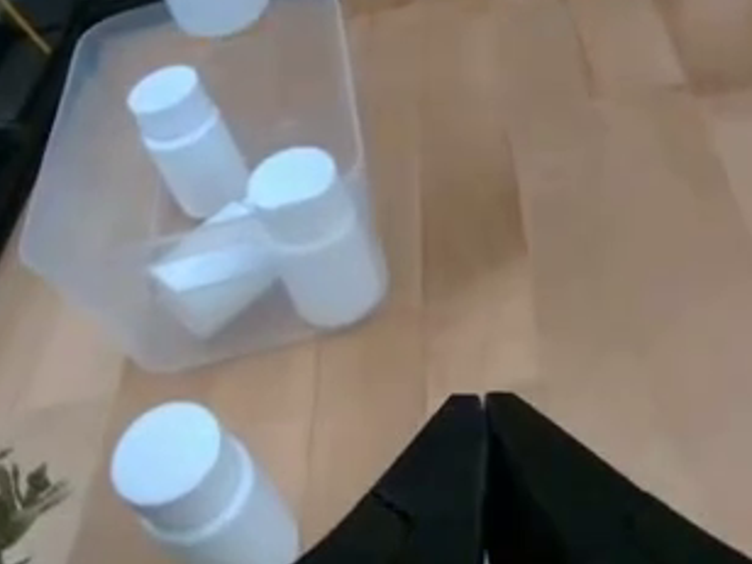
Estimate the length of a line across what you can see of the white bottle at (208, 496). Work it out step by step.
Actual span ≈ 3.6 cm
Endpoints: (161, 544), (247, 458)
Span in the image = sqrt((247 - 161)^2 + (544 - 458)^2) = 122 px
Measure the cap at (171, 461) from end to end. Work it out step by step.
Actual span ≈ 3.9 cm
Endpoints: (133, 423), (221, 511)
Span in the image = sqrt((221 - 133)^2 + (511 - 423)^2) = 124 px
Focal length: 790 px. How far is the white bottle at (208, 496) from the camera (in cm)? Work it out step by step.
Distance = focal length * actual span / span in the image = 790 * 3.6 / 122 = 23.3 cm
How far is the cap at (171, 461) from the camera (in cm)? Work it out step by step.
Distance = focal length * actual span / span in the image = 790 * 3.9 / 124 = 24.8 cm
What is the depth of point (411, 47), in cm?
48.8
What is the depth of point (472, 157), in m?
0.41
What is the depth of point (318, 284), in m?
0.33
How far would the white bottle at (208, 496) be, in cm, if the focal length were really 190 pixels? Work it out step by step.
Distance = focal length * actual span / span in the image = 190 * 3.6 / 122 = 5.6 cm
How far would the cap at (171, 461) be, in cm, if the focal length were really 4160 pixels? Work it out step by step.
Distance = focal length * actual span / span in the image = 4160 * 3.9 / 124 = 130.8 cm
